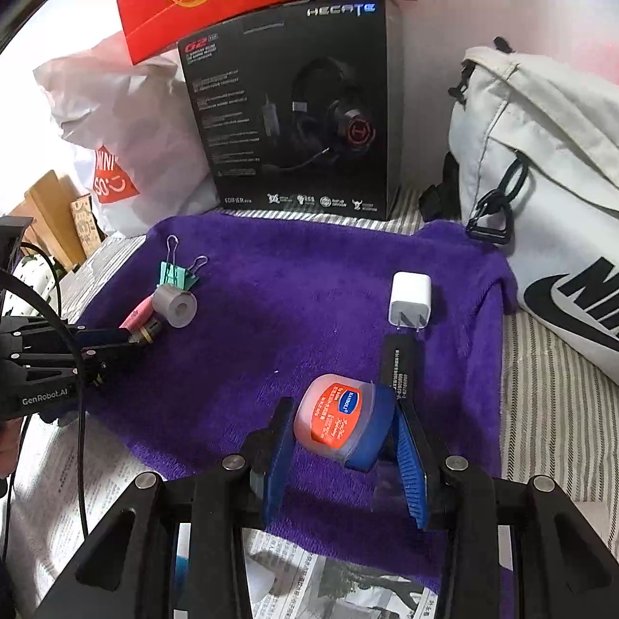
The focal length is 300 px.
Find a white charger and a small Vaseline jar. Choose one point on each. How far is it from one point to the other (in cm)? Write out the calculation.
White charger: at (410, 294), depth ≈ 19.2 cm
Small Vaseline jar: at (343, 423), depth ≈ 10.5 cm
Gap across the image ≈ 7.2 cm
Depth gap = 19.2 − 10.5 = 8.7 cm
Straight-line distance = √(gap across the image² + depth gap²) = √(7.2² + 8.7²) = 11.3 cm
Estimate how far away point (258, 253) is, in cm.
25.9
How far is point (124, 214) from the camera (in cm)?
28.4
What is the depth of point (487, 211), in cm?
16.5
